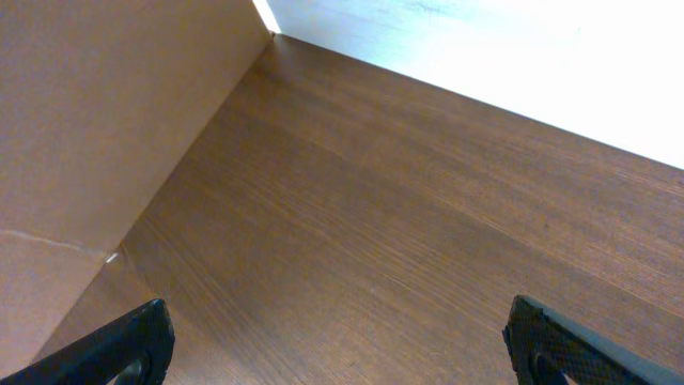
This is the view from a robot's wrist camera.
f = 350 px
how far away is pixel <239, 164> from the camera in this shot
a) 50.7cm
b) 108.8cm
a
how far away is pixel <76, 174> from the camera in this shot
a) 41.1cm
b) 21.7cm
a
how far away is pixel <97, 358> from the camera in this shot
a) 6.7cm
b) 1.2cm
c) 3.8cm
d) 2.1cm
a
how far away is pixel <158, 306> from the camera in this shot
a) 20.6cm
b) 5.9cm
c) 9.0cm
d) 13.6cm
c
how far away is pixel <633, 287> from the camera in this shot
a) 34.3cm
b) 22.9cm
a
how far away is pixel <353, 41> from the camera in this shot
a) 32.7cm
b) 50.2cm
b
